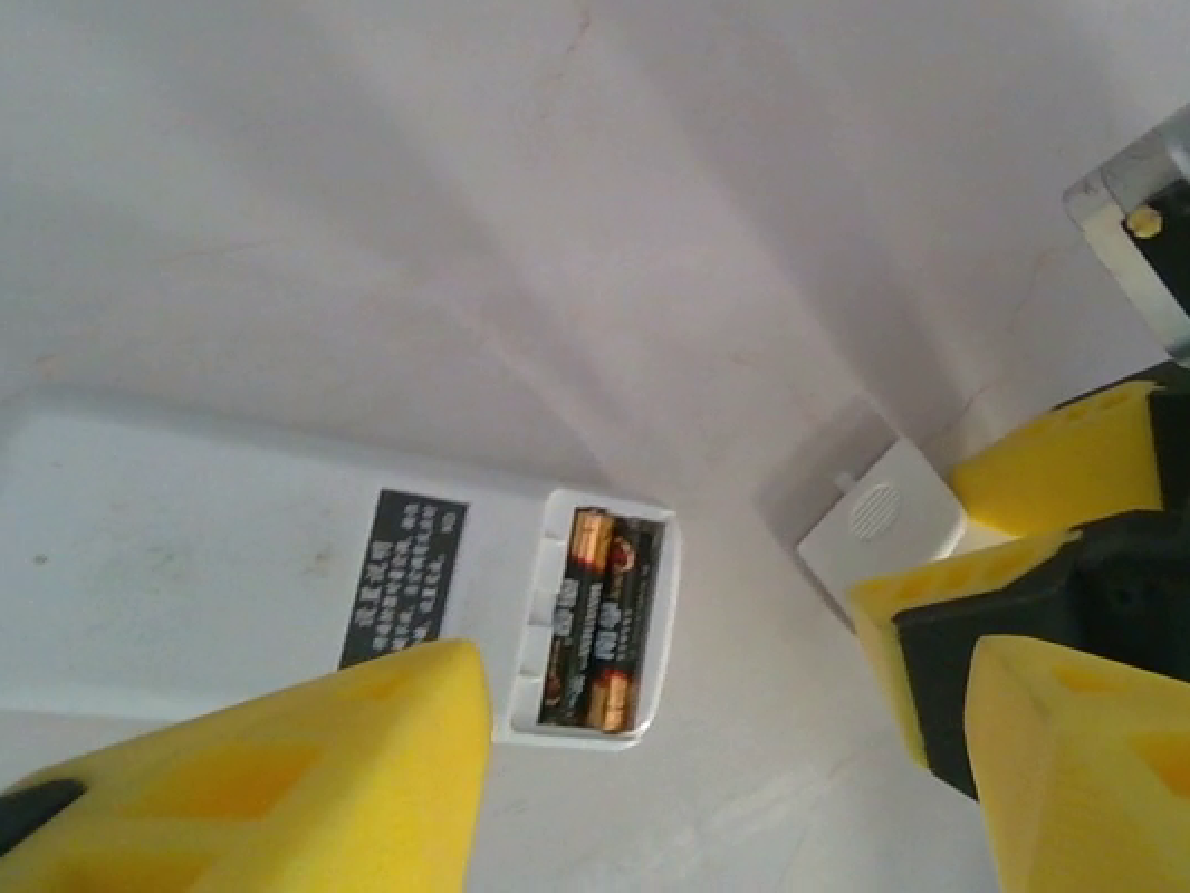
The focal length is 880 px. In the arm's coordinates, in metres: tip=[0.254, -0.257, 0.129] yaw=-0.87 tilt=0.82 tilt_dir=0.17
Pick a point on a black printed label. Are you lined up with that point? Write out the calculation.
Black printed label: at (402, 592)
Where the gripper would land if lowered vertically: (501, 631)
Offset right in the picture ≈ -0.019 m
Offset up in the picture ≈ 0.008 m
Picture right, in the arm's axes = (cos(yaw), sin(yaw)) = (cos(-0.87), sin(-0.87)) = (0.645, -0.764)
Picture up, in the arm's axes = (-sin(yaw), cos(yaw)) = (0.764, 0.645)
Move = offset right × picture right + offset up × picture up = -0.019 × (0.645, -0.764) + 0.008 × (0.764, 0.645) = (-0.006, 0.020) m
Target = tip + move = (0.254, -0.257) + (-0.006, 0.020) = (0.248, -0.237) m
Distance to move = √((-0.006)² + 0.020²) = 0.021 m
Lined up (within 0.02 m)? 0.021 ≥ 0.02, so no
